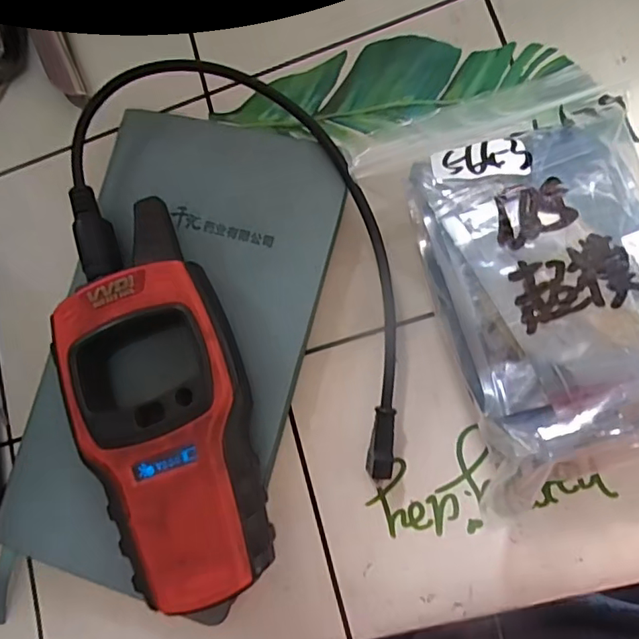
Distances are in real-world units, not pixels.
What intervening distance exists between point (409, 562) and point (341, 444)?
0.154ft

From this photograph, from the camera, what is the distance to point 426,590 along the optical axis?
18.4cm

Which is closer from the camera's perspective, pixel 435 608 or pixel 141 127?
pixel 435 608

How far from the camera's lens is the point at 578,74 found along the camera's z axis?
198 millimetres

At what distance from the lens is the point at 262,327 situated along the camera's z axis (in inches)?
7.52

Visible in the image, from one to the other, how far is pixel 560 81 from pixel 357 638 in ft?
0.71

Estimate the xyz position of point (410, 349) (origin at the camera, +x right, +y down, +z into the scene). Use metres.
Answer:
(0.034, 0.011, 0.198)

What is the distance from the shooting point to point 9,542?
0.20 metres

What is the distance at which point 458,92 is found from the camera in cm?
20.7

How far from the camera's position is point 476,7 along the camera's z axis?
0.687ft

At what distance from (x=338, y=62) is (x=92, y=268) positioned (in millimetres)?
128

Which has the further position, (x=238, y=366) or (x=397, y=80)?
(x=397, y=80)

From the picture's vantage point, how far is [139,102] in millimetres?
219

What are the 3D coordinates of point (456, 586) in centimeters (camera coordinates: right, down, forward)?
(4.7, 9.2, 18.3)

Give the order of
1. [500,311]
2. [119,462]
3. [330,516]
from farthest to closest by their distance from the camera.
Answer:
[330,516], [119,462], [500,311]

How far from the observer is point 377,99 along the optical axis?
214 millimetres

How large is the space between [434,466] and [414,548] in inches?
1.15

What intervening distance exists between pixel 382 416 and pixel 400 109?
119 mm

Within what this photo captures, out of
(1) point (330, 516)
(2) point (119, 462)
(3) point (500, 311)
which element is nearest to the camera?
(3) point (500, 311)

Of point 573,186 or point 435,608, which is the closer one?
point 573,186

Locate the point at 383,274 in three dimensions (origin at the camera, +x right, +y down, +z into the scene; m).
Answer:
(0.023, -0.016, 0.188)

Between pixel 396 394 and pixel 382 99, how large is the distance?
0.382ft

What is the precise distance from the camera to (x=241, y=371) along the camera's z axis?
18.3 cm
